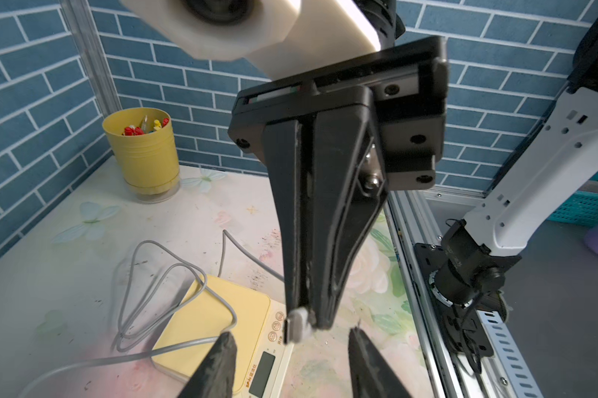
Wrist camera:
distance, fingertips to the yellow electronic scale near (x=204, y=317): 30.6 cm
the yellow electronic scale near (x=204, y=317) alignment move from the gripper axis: left: 12.2 cm, then down: 21.8 cm
